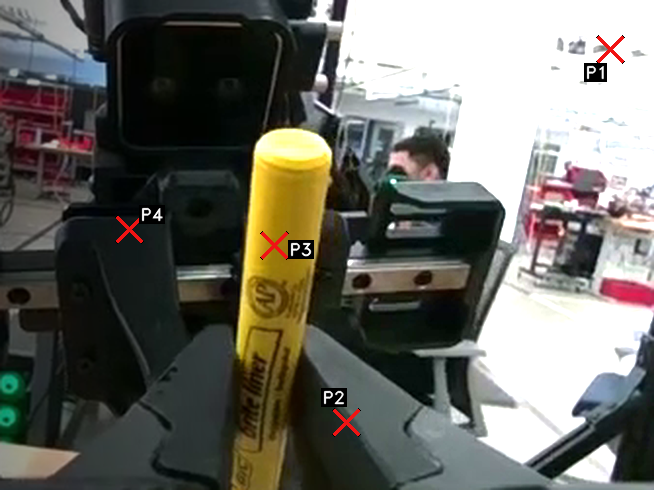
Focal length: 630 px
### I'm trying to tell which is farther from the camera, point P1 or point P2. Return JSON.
{"value": "point P1"}

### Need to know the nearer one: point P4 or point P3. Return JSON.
{"value": "point P3"}

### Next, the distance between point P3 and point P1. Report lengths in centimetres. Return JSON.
{"value_cm": 585.6}

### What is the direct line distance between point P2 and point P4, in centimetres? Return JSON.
{"value_cm": 11.5}

